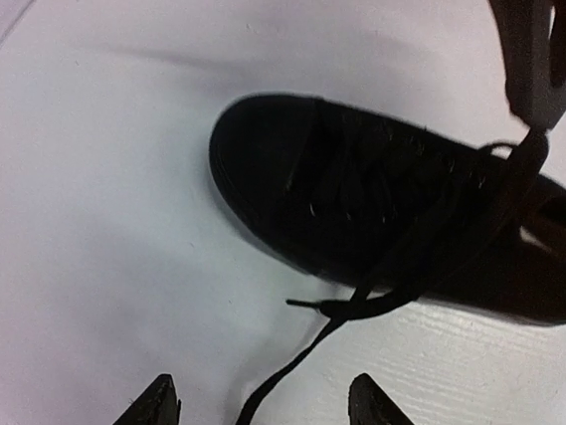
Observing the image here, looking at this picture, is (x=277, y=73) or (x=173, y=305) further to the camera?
(x=277, y=73)

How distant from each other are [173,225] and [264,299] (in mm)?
72

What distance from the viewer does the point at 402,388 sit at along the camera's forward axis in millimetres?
165

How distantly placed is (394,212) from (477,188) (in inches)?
1.62

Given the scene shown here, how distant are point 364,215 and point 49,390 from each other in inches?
9.61

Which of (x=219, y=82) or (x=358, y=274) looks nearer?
(x=358, y=274)

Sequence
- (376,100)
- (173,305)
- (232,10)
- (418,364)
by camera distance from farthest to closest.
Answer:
(232,10) → (376,100) → (173,305) → (418,364)

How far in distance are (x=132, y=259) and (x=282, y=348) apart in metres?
0.108

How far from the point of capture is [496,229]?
13.2 centimetres

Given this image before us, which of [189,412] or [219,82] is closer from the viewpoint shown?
[189,412]

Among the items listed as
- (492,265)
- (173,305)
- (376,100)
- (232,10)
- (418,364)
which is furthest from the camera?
(232,10)

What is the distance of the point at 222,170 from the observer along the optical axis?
0.168m

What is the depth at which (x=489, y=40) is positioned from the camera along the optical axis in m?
0.215

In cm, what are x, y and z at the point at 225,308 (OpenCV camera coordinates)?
(-3.3, 5.5, 18.6)

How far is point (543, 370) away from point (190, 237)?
242mm

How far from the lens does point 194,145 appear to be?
214 mm

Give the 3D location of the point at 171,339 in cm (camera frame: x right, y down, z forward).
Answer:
(-6.6, 7.6, 18.4)

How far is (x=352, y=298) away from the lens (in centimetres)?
16.9

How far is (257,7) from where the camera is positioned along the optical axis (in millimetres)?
241

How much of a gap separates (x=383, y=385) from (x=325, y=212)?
10.4cm

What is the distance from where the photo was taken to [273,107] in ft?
0.558

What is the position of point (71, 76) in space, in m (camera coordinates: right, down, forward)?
(-0.190, -0.124, 0.247)

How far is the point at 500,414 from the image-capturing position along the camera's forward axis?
15.3cm
